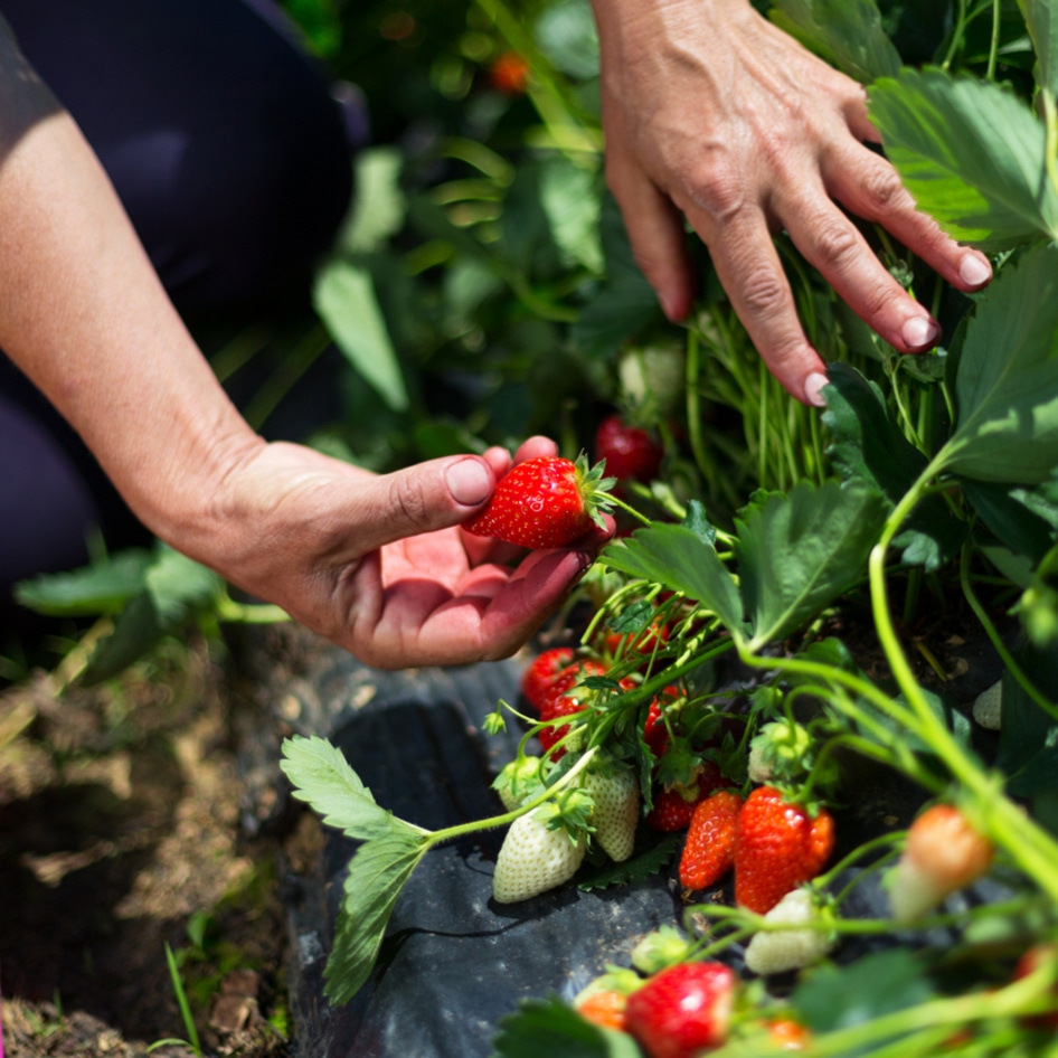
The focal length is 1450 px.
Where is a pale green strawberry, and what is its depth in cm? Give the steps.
Location: (535, 858)
Edges: (494, 899), (564, 828)
Size in the image = sqrt((564 - 494)**2 + (899 - 828)**2) = 100 px
True size ~ 3.6 cm
Depth = focal length * true size / size in the image = 1450 * 3.6 / 100 = 52.2 cm
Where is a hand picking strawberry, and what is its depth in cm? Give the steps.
Location: (545, 503)
Edges: (463, 527), (613, 483)
Size in the image = sqrt((613 - 463)**2 + (527 - 483)**2) = 156 px
True size ~ 5.6 cm
Depth = focal length * true size / size in the image = 1450 * 5.6 / 156 = 52.1 cm
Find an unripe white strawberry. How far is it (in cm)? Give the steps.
Location: (936, 861)
Edges: (893, 916), (967, 821)
Size in the image = sqrt((967 - 893)**2 + (916 - 821)**2) = 120 px
True size ~ 3.3 cm
Depth = focal length * true size / size in the image = 1450 * 3.3 / 120 = 39.9 cm
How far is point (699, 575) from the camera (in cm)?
47.2
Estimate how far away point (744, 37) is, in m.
0.582
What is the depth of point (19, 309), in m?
0.608
